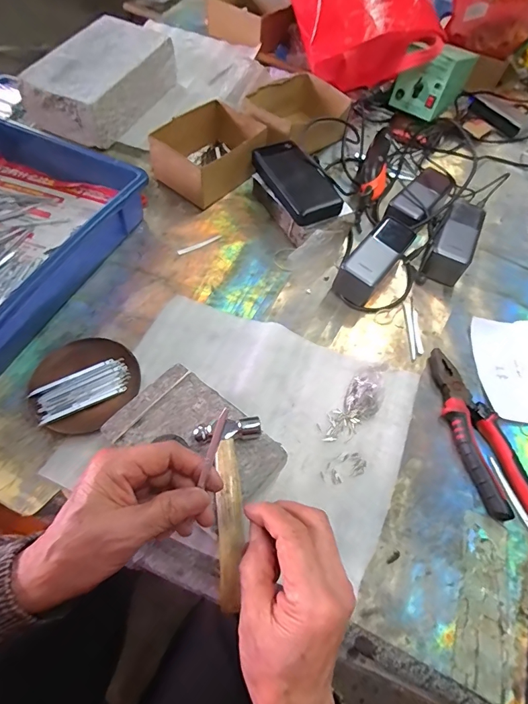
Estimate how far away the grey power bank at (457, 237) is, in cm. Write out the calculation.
Opposite edges: (473, 204), (438, 283)
Real size ≈ 12.8 cm
Size in pixels = √((473 − 438)² + (283 − 204)²) = 86 px
Focal length ≈ 400 px
Distance from the camera = focal length × real size / size in pixels = 400 × 12.8 / 86 = 59.5 cm
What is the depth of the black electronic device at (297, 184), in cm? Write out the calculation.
Opposite edges: (268, 145), (328, 220)
Real size ≈ 14.1 cm
Size in pixels = √((328 − 268)² + (220 − 145)²) = 96 px
Distance from the camera = focal length × real size / size in pixels = 400 × 14.1 / 96 = 58.8 cm
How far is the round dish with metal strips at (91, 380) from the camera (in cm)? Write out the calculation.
Opposite edges: (28, 386), (140, 386)
Real size ≈ 12.8 cm
Size in pixels = 140 − 28 = 112 px
Distance from the camera = focal length × real size / size in pixels = 400 × 12.8 / 112 = 45.7 cm
